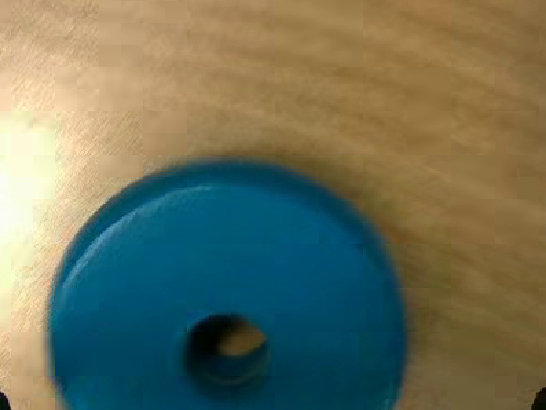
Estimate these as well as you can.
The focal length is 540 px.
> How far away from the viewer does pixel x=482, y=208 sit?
Looks like 109 mm.
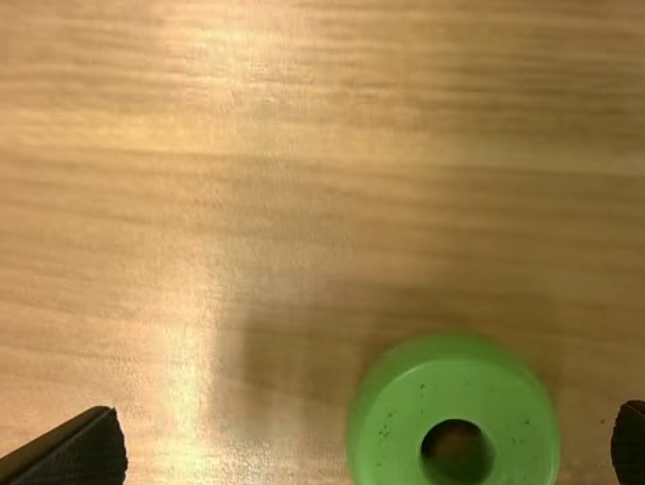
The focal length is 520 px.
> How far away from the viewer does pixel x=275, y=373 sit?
Looks like 139 mm.
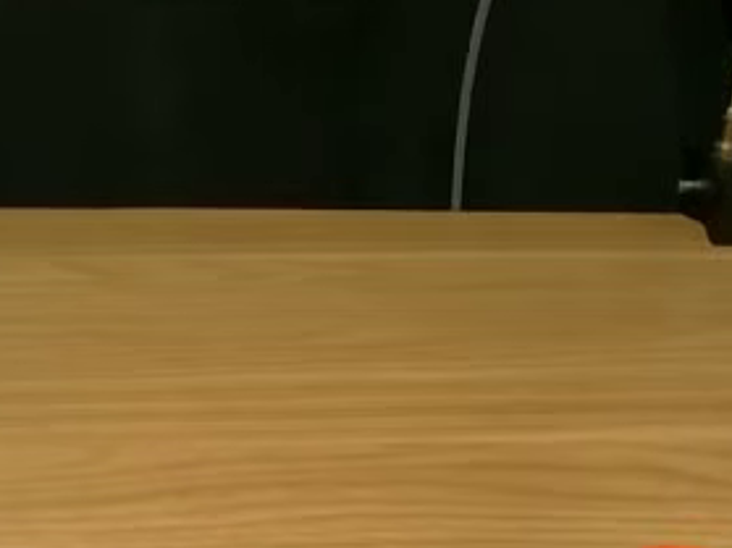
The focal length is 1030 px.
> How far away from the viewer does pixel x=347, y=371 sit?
Looks like 446 mm.
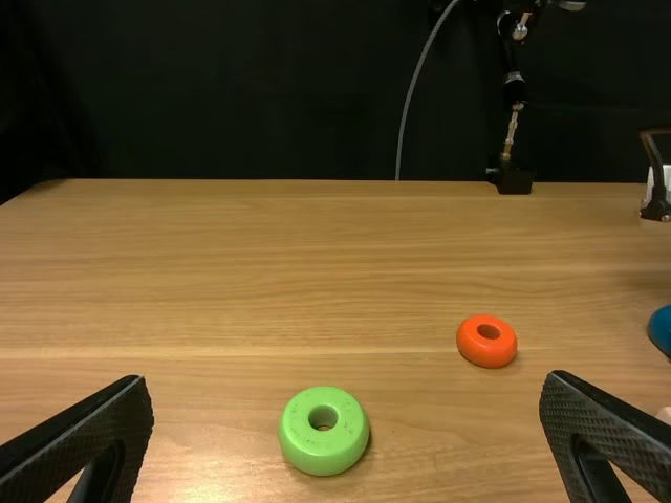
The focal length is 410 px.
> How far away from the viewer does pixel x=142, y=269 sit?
Looks like 398 mm.
